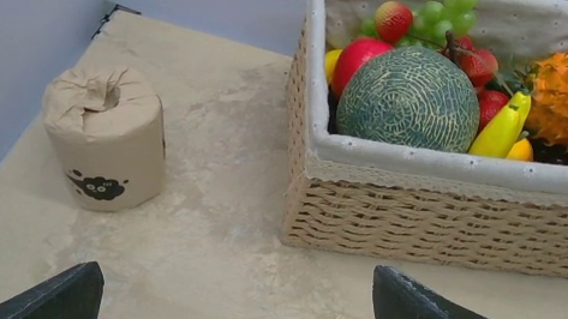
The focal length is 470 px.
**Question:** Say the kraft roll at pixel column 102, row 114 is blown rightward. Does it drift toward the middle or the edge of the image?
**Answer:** the middle

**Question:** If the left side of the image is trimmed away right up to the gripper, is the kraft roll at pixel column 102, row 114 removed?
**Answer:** yes

